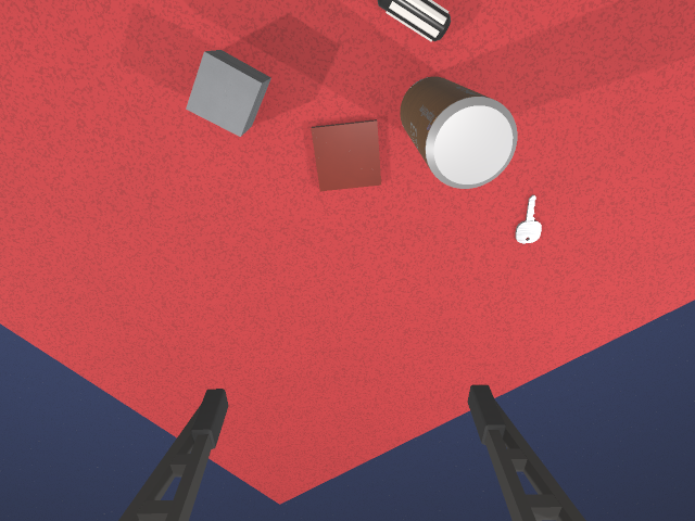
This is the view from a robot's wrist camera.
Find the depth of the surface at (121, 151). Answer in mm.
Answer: Approximately 363 mm
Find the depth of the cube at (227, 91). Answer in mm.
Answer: Approximately 298 mm
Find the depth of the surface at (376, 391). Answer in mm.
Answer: Approximately 515 mm
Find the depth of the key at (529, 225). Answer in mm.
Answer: Approximately 397 mm
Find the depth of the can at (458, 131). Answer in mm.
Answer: Approximately 226 mm
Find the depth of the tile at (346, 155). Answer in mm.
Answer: Approximately 359 mm
